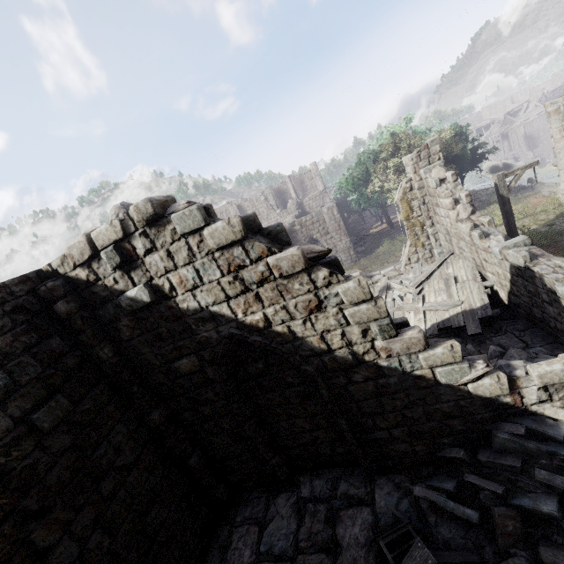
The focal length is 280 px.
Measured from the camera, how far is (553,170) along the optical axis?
37.9 metres

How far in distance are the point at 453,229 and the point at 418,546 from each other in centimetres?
1022

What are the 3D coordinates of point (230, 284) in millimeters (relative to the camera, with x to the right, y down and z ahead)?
(-914, 39, 5000)

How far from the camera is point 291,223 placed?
26.2m

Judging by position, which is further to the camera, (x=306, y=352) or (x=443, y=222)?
(x=443, y=222)

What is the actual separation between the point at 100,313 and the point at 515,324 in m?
10.8

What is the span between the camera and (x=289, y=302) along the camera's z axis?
4941mm

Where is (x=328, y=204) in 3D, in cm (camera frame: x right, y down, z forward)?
(426, -710, 2595)

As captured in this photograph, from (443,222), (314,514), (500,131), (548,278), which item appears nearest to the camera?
(314,514)

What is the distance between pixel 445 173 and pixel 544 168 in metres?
43.8

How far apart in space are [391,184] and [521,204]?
957 centimetres

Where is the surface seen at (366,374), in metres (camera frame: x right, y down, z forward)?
(1.57, 1.72, 5.26)

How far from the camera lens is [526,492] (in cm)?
438

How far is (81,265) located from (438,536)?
7855mm

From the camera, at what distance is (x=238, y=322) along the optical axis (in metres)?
5.21

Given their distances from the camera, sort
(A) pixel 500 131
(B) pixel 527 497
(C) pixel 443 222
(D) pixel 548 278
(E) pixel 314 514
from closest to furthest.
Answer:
(B) pixel 527 497 → (E) pixel 314 514 → (D) pixel 548 278 → (C) pixel 443 222 → (A) pixel 500 131

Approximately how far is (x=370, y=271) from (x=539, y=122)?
2743 inches

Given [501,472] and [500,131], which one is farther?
[500,131]

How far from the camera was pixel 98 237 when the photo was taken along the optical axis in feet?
16.5

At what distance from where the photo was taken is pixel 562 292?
601 centimetres

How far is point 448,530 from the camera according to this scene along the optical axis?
15.4ft

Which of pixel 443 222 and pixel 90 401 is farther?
pixel 443 222

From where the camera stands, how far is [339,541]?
530 cm
